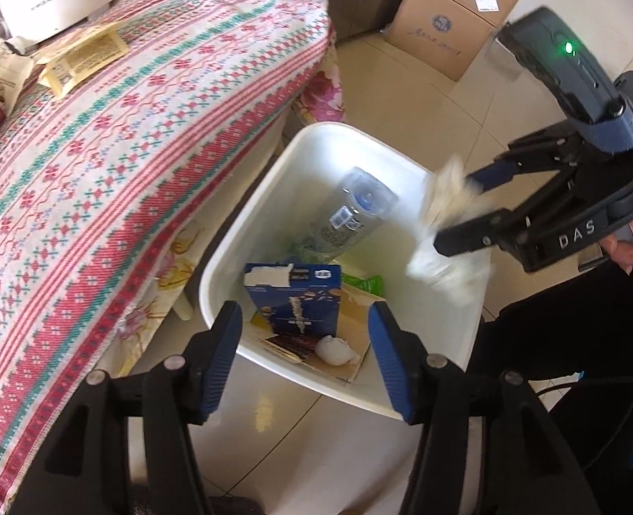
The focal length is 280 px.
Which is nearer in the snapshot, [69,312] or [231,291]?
[69,312]

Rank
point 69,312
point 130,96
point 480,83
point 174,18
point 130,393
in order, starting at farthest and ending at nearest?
point 480,83 > point 174,18 > point 130,96 > point 69,312 > point 130,393

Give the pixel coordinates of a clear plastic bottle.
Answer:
[353, 205]

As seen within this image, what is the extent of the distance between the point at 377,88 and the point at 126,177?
30.13 inches

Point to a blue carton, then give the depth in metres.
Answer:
[297, 301], 0.279 metres

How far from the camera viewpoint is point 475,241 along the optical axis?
0.144 metres

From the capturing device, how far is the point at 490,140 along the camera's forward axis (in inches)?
29.93

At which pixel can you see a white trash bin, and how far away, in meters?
(225, 242), 0.193 meters

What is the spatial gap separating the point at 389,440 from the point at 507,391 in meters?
0.476

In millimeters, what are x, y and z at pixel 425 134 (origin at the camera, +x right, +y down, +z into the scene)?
(303, -331, 672)

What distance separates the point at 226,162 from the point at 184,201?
0.159 ft

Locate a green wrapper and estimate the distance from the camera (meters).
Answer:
(369,283), 0.449 meters

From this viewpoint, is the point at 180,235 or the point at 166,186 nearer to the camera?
the point at 166,186

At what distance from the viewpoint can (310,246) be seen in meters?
0.356

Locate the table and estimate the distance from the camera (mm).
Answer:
[111, 156], 145 mm

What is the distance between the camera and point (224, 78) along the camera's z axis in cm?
17.8

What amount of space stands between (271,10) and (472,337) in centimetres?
39.5

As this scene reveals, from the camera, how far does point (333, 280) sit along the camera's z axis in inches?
10.27

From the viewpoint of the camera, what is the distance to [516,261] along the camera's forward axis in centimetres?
62.2

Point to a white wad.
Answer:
(334, 350)

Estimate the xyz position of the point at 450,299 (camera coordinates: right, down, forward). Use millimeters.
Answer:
(145, 47, 277)

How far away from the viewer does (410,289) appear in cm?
38.2

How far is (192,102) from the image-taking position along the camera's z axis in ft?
0.549
